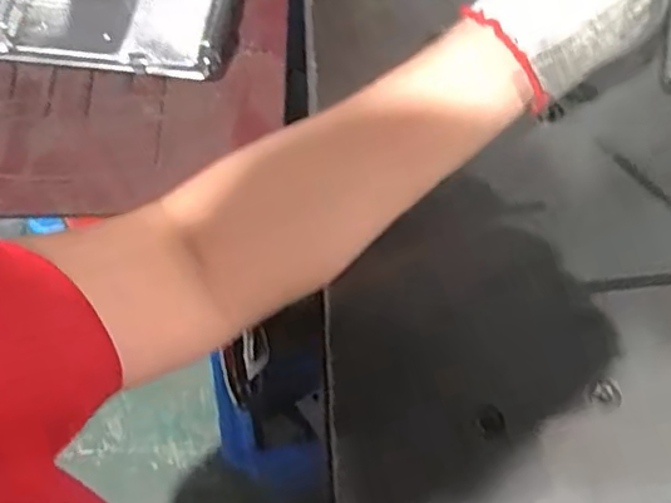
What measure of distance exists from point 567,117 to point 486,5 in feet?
0.414

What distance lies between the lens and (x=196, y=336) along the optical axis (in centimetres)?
36.6

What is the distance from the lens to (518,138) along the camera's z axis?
1.423 feet

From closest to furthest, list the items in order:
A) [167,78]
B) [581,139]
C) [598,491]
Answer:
[598,491], [581,139], [167,78]

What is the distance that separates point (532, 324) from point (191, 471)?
3.155ft

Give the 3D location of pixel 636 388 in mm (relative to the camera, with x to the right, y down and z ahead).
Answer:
(160, 73, 359)

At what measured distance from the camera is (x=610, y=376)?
361 millimetres

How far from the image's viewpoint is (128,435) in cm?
121.3

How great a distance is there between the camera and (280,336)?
1.030m

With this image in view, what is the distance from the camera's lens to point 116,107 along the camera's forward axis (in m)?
0.768

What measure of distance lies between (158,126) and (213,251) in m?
0.439

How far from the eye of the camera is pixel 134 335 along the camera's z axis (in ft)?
1.159

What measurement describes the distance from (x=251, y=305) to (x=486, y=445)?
0.144 m

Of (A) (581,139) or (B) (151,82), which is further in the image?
(B) (151,82)

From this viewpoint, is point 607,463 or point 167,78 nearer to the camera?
point 607,463

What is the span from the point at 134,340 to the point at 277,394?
0.697 m

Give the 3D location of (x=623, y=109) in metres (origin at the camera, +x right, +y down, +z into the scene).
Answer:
(0.181, -0.088, 0.442)

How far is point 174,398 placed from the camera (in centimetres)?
125.3

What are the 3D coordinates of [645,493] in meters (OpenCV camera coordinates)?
(0.156, 0.122, 0.334)

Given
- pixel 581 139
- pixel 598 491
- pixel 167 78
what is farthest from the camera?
pixel 167 78

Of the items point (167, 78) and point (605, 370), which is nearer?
point (605, 370)

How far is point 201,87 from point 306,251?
0.467m

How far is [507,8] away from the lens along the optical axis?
1.115 ft
